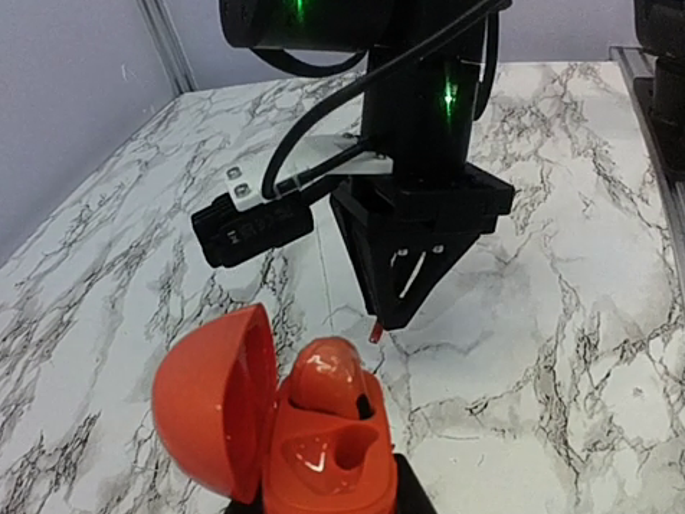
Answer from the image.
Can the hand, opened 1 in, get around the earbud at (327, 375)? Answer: yes
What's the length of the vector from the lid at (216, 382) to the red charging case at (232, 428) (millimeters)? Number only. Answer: 7
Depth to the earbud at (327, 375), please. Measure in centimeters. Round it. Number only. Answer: 8
